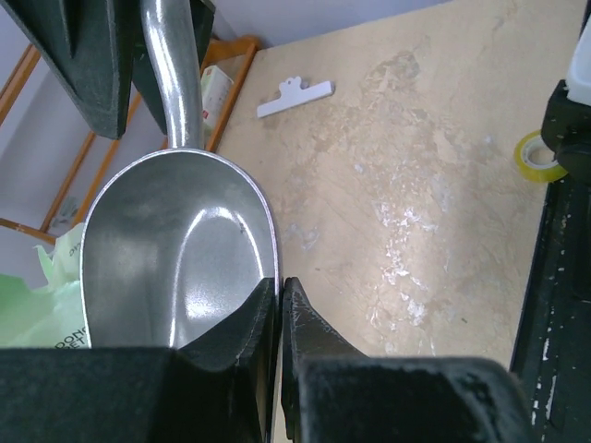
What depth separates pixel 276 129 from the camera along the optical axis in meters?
0.586

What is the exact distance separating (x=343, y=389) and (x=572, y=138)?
25.3cm

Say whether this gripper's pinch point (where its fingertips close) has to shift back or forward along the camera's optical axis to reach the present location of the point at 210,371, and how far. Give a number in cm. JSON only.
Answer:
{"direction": "back", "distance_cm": 10.6}

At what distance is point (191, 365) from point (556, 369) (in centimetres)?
33.1

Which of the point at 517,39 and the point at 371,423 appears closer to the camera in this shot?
the point at 371,423

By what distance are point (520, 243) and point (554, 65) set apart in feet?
0.631

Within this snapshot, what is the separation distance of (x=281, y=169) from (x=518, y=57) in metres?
0.326

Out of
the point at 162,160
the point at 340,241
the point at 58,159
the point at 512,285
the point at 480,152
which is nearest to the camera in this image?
the point at 162,160

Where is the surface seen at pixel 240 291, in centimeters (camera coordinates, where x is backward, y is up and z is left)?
(-16.1, -3.0, 2.7)

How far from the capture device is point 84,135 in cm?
66.1

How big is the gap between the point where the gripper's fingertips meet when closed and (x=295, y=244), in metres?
0.330

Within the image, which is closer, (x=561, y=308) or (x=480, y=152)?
(x=561, y=308)

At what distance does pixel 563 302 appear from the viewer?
0.289m

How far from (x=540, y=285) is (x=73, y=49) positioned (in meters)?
0.360

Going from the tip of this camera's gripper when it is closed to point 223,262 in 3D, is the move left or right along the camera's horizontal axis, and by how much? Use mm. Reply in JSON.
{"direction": "left", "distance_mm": 27}

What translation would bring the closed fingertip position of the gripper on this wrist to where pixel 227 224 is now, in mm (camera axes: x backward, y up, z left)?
(-15, 25, 25)

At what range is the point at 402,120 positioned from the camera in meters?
0.447

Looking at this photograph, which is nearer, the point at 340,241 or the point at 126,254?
the point at 126,254

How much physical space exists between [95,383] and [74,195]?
677 mm

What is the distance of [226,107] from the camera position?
673 mm

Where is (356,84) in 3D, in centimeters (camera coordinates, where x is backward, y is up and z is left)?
(-51.5, 20.2, -8.2)

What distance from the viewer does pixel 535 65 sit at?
373 mm

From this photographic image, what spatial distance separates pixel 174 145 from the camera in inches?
5.57

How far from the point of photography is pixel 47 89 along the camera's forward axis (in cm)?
60.6

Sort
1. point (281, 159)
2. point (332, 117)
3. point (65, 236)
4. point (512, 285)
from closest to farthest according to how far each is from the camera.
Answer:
point (512, 285) < point (65, 236) < point (332, 117) < point (281, 159)

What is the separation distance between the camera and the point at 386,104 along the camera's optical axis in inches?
18.55

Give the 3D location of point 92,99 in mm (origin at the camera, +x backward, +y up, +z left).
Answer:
(-151, 53, 88)
